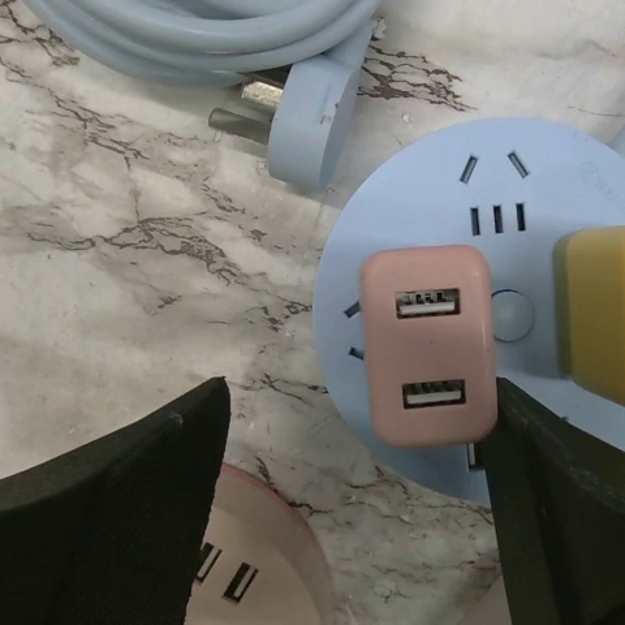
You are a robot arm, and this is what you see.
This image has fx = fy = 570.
Which edge of the photo, left or right, is the round blue socket hub nearer to? right
Which half of the photo should I crop off to remove the round blue socket hub, left or right? right
